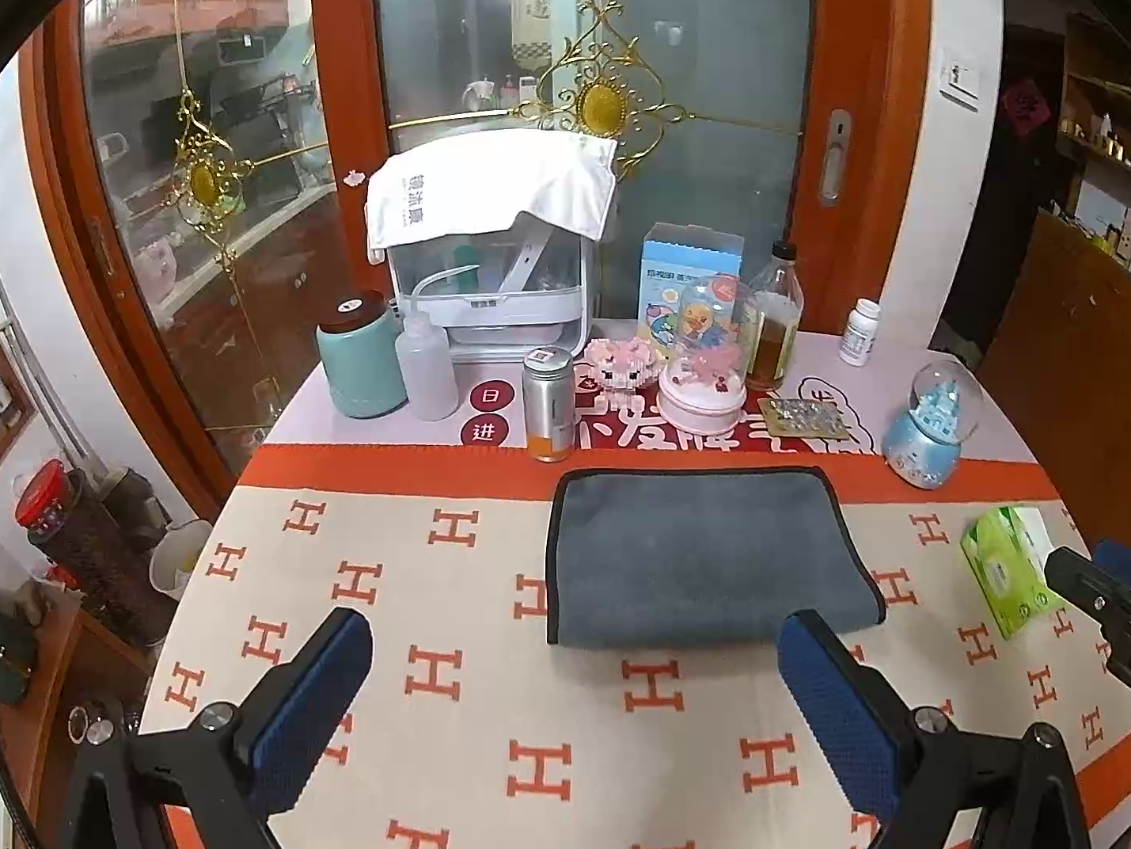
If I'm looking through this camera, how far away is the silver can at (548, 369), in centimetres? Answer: roughly 45.0 centimetres
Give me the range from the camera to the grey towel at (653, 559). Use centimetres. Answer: roughly 42.1 centimetres
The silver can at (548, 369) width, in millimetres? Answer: roughly 49 millimetres
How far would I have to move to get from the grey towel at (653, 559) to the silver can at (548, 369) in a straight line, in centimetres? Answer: roughly 19.9 centimetres
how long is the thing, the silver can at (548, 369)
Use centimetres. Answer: roughly 12.0 centimetres
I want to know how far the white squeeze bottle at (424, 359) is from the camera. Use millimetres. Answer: roughly 515 millimetres
